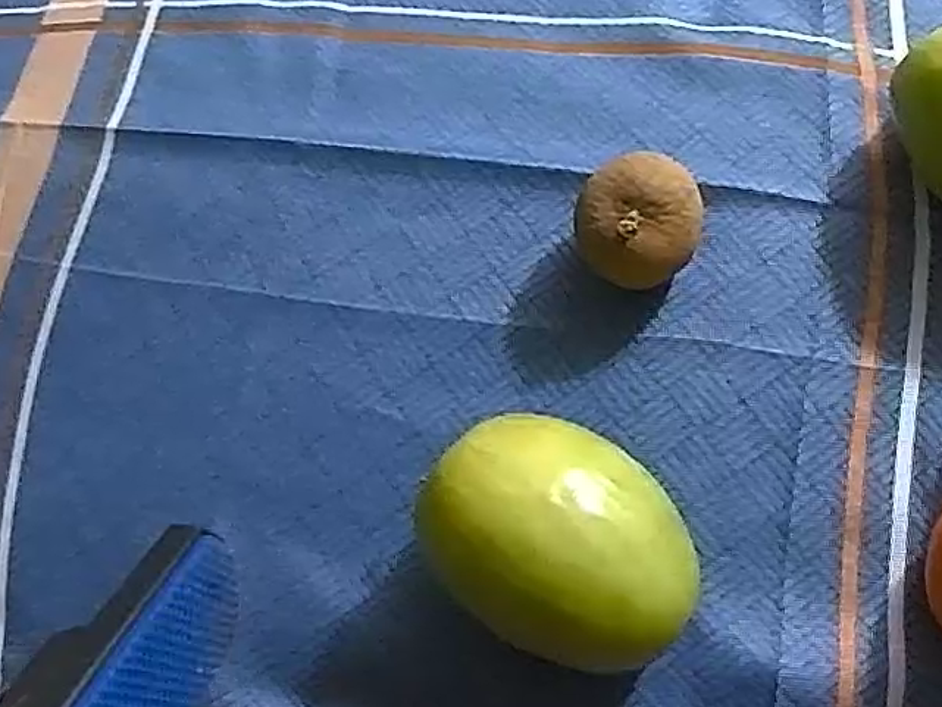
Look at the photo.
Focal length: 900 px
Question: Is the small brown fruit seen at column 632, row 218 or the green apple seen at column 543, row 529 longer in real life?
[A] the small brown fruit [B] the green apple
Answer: B

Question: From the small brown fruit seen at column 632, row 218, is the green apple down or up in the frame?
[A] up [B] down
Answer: B

